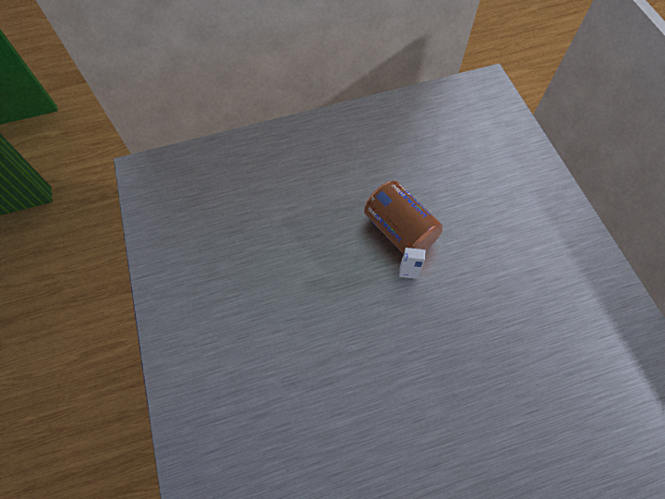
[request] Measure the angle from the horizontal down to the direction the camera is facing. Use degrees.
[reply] 64
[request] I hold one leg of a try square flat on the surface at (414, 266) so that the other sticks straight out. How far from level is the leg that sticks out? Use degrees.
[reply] 0
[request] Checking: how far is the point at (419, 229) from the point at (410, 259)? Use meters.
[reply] 0.049
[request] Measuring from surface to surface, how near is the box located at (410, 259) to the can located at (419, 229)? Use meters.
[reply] 0.005
